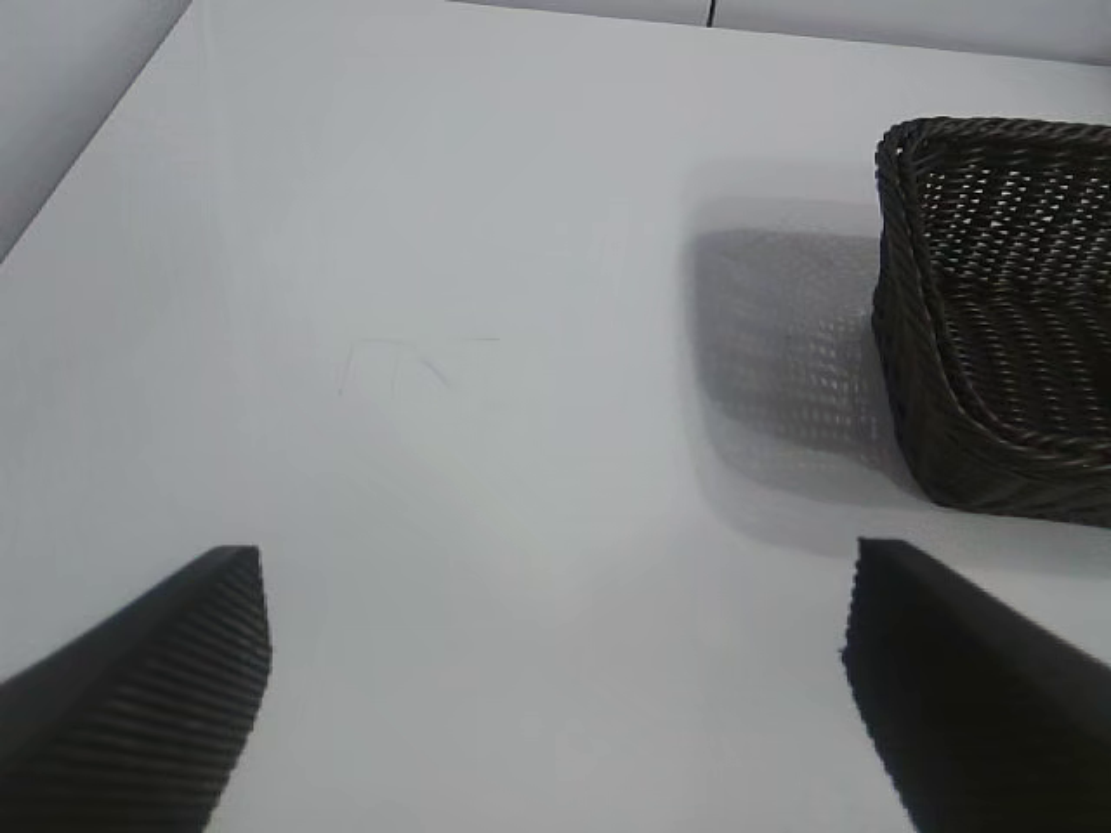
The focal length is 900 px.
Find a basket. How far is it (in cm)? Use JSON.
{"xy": [993, 294], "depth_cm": 49.6}
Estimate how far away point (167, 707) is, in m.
0.093
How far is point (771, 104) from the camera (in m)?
0.612
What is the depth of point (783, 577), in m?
0.390
